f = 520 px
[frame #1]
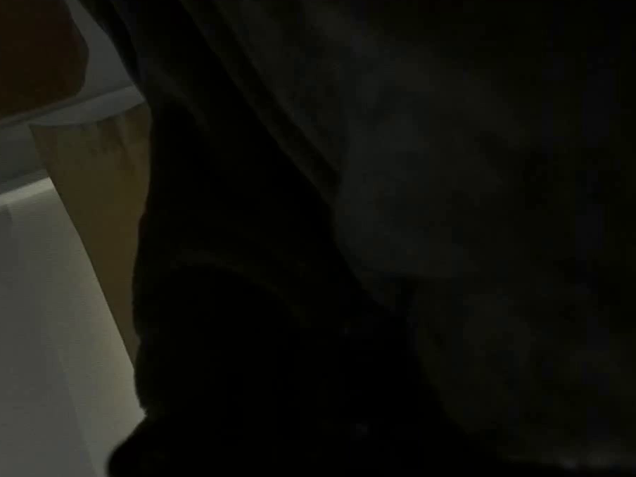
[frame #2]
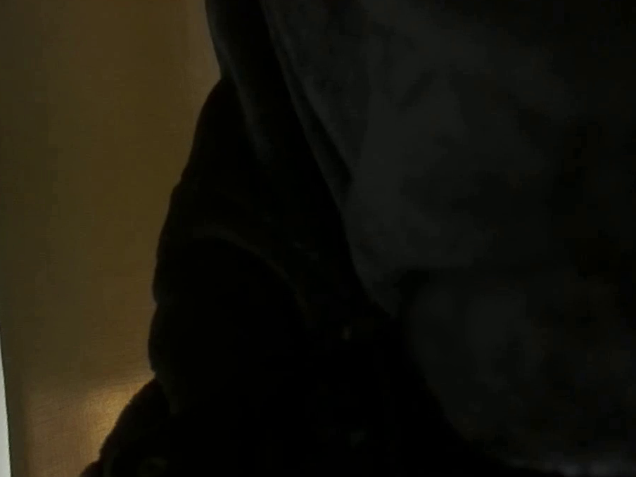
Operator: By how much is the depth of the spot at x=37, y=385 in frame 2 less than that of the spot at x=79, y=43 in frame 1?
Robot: 10.2 in
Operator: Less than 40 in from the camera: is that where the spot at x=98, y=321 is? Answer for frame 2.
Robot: yes
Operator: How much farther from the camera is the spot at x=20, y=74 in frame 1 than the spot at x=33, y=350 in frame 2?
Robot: 6.3 in
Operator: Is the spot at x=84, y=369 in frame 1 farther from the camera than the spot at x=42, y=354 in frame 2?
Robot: yes
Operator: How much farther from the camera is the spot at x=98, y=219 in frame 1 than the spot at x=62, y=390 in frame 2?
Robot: 9.3 in
